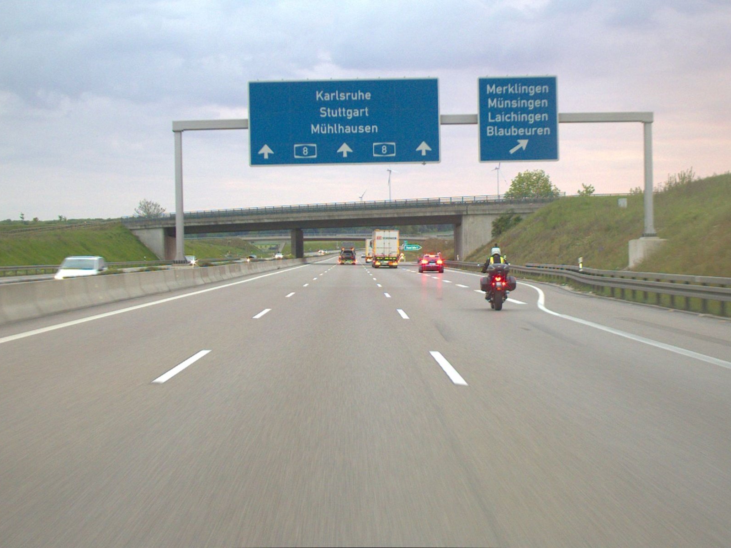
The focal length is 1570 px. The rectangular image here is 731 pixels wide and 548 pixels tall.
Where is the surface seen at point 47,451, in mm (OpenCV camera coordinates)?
(-2410, 1336, 11868)

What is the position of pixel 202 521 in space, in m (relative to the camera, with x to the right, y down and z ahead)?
(-0.92, 1.38, 8.77)

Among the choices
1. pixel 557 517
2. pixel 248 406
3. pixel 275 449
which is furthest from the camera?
pixel 248 406

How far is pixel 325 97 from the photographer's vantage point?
74.5m

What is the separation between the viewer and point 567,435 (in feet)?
42.9

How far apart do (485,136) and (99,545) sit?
2647 inches

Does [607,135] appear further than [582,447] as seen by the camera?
Yes

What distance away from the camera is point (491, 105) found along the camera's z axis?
74.1 m

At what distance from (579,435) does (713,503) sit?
3497mm

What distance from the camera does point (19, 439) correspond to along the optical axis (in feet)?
41.3

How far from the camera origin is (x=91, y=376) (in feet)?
61.6

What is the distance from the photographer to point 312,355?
903 inches

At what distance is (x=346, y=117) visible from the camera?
74.5 m

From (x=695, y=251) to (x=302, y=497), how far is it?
185 feet

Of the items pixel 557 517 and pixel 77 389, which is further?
pixel 77 389

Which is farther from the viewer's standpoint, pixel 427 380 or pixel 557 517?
pixel 427 380

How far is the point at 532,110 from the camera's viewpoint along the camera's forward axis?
74.5m

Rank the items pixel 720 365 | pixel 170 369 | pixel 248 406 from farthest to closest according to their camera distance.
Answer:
pixel 720 365 → pixel 170 369 → pixel 248 406

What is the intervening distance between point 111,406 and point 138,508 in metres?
5.88

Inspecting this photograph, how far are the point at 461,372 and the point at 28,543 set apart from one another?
1174 centimetres

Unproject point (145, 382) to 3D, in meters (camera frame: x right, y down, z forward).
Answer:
(-2.53, 1.25, 18.01)

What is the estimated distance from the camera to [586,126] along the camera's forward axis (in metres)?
74.4

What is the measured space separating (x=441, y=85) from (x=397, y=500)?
216 ft
